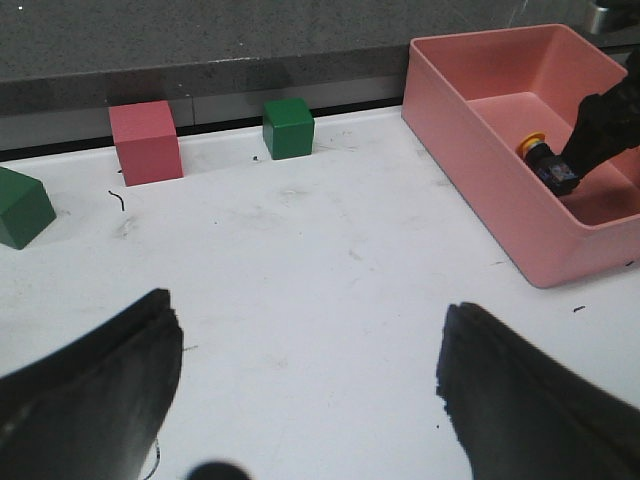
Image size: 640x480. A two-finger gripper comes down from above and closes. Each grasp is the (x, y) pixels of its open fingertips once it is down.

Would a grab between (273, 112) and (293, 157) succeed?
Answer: No

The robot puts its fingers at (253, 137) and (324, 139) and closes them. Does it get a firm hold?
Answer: Yes

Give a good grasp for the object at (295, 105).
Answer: [[256, 141], [319, 131]]

